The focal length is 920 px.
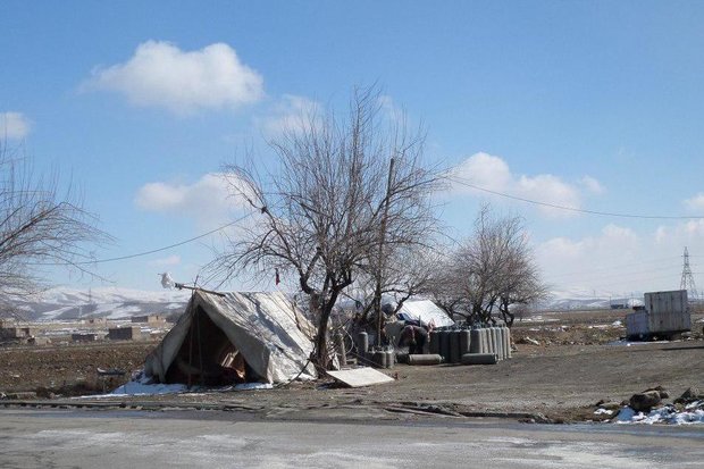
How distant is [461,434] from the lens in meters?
13.6

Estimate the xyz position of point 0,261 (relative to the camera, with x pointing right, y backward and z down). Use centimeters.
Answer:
(-789, -2064, 61)

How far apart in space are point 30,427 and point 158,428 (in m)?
2.45

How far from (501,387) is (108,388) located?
1179 cm

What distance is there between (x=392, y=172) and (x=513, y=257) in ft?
86.9

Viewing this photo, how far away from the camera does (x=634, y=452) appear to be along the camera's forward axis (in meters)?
11.4

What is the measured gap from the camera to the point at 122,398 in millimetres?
22844

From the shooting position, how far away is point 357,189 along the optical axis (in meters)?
27.0

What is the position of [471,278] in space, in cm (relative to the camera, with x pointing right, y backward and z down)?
(658, -5053, 243)

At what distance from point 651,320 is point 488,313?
8.70 metres

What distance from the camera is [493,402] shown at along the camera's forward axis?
61.1 feet

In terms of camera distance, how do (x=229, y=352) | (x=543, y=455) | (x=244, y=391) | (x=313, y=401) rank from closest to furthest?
(x=543, y=455), (x=313, y=401), (x=244, y=391), (x=229, y=352)

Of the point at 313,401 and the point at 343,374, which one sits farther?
the point at 343,374

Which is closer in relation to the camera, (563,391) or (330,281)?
(563,391)

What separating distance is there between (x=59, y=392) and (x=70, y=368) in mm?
14051

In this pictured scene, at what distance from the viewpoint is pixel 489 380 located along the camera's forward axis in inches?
966

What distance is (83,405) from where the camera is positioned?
20.8 metres

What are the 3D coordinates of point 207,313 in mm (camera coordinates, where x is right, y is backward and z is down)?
(-4114, -26125, 2259)

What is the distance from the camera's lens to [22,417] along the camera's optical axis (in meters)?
18.2

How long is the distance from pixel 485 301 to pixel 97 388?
28936 millimetres

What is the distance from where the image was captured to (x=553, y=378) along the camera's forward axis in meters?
24.0

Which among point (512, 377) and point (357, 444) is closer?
point (357, 444)

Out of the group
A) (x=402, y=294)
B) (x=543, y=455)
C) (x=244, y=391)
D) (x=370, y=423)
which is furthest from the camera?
(x=402, y=294)
